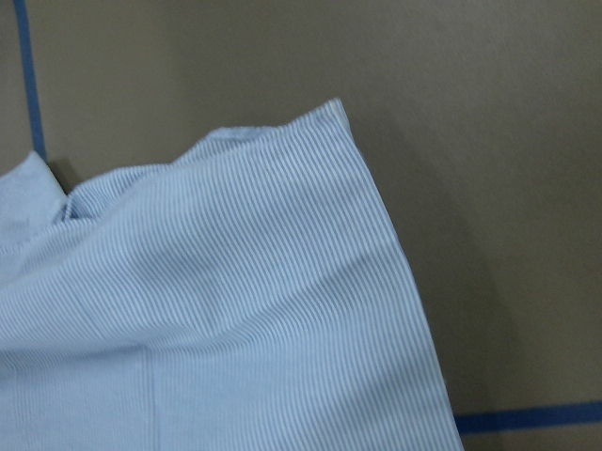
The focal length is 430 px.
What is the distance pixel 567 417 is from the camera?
20.5 cm

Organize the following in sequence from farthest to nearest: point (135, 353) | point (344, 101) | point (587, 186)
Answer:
1. point (135, 353)
2. point (344, 101)
3. point (587, 186)

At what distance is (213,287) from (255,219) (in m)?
0.044

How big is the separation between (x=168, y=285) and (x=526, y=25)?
0.745ft

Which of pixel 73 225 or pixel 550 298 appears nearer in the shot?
pixel 550 298

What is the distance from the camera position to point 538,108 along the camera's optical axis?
0.214 meters

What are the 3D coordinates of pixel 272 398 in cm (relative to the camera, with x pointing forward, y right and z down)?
(22.7, -1.6, 9.1)

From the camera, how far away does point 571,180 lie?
209 millimetres

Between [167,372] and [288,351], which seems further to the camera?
[167,372]

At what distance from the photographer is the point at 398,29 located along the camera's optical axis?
0.775 feet

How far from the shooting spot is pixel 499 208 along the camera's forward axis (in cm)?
21.8

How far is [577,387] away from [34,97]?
37.8cm

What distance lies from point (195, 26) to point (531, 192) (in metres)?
0.219

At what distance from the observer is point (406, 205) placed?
0.231 meters

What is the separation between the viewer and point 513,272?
0.215 m

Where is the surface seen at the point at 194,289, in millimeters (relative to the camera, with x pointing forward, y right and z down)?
(231, -57, 35)

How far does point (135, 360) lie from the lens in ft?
0.867

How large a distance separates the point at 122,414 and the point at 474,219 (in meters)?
0.232

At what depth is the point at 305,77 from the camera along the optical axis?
9.85 inches

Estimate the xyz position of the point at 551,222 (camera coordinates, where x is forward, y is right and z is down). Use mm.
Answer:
(211, 121, -1)

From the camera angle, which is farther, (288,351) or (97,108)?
(97,108)

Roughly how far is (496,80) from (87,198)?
0.833 ft

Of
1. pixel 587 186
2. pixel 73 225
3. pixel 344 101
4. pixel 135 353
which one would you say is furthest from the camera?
pixel 73 225
